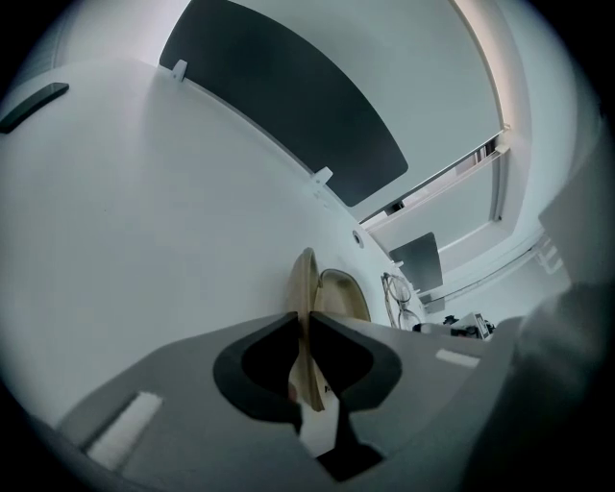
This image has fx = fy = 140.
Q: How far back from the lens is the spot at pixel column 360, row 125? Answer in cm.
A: 29.0
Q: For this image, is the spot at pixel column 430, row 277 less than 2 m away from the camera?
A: Yes.
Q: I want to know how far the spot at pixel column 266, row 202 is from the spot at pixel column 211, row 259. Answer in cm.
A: 13.2
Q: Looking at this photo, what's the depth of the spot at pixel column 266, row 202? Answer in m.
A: 0.229
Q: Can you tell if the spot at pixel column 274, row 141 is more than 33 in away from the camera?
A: No.
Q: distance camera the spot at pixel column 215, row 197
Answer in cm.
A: 16.3
